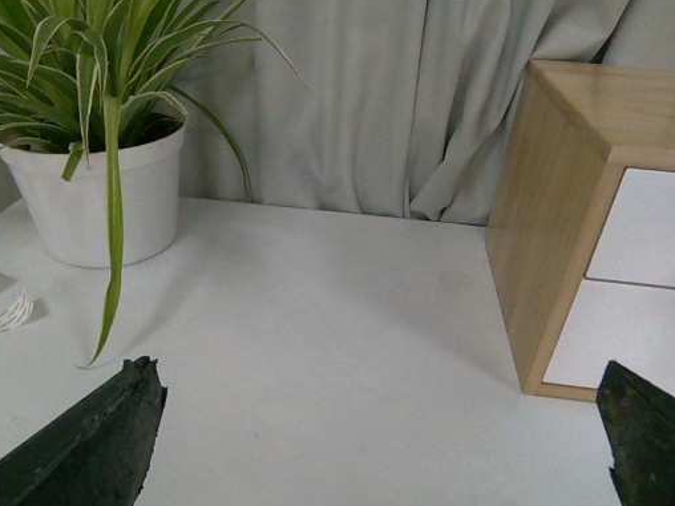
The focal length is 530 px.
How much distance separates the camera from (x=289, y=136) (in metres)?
0.638

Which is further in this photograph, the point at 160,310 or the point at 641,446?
the point at 160,310

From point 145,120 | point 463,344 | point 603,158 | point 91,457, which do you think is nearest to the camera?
point 91,457

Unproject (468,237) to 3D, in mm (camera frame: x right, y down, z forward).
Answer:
(162, -19, 665)

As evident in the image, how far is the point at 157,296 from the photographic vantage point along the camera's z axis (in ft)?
1.652

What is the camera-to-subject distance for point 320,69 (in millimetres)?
594

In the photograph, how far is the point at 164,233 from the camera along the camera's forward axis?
563 mm

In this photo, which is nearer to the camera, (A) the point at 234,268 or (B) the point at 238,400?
(B) the point at 238,400

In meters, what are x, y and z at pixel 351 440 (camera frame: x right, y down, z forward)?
(0.010, 0.136, 0.379)

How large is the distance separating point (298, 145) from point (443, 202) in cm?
19.0

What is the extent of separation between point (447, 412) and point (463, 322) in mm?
122

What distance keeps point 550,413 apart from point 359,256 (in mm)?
268

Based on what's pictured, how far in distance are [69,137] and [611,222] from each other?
428 millimetres

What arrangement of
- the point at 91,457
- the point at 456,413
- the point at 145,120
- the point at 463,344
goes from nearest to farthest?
the point at 91,457 < the point at 456,413 < the point at 463,344 < the point at 145,120

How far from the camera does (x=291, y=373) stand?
0.432 m

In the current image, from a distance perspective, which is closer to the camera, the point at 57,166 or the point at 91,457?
the point at 91,457

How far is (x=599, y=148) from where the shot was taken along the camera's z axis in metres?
0.331

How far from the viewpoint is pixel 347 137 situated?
627 mm

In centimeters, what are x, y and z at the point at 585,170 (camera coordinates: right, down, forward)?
(16.1, -5.3, 35.1)

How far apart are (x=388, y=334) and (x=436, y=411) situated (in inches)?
3.78

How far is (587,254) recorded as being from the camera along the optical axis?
352 millimetres

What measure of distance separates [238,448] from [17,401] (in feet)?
0.559

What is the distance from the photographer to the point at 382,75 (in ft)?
1.906
